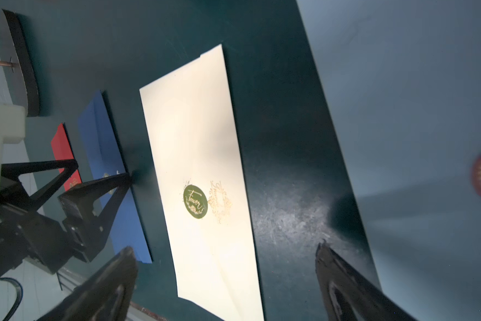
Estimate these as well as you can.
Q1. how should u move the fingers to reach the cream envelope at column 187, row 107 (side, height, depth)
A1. Left by 31 mm, up by 49 mm, forward by 97 mm

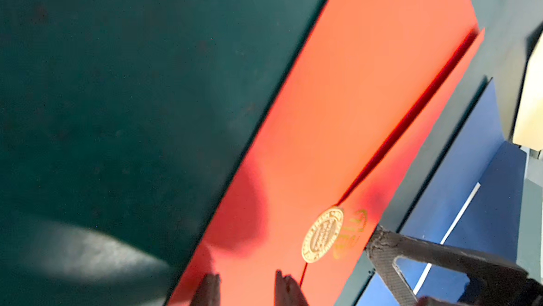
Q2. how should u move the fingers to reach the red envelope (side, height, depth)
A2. Right by 51 mm, up by 59 mm, forward by 48 mm

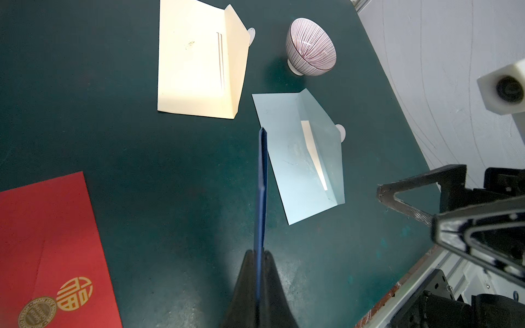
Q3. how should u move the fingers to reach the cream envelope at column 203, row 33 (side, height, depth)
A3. Left by 109 mm, up by 129 mm, forward by 360 mm

